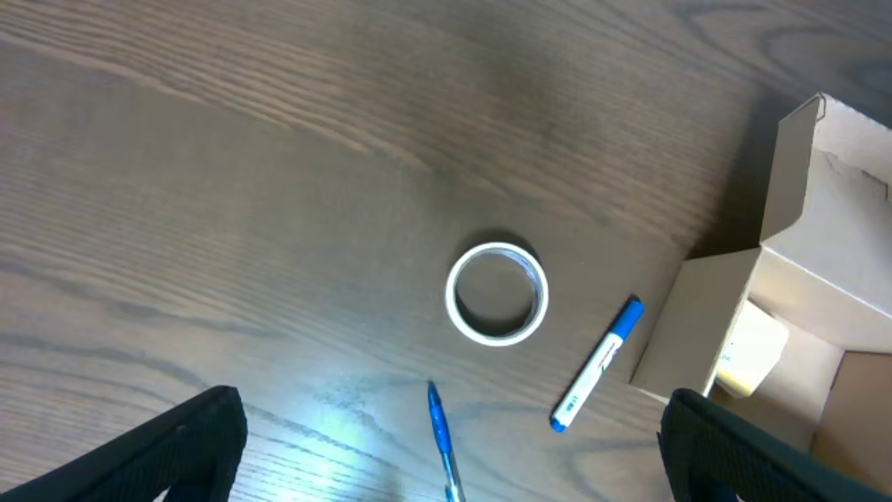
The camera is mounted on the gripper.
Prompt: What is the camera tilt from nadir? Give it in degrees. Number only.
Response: 8

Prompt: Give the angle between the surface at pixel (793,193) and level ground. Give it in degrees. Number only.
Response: 88

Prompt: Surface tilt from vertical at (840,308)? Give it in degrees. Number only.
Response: 4

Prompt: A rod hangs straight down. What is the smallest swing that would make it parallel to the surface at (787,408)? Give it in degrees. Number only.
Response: 90

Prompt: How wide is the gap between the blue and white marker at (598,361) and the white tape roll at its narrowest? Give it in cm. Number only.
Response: 5.8

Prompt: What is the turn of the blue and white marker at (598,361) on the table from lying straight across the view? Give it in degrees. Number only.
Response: 52

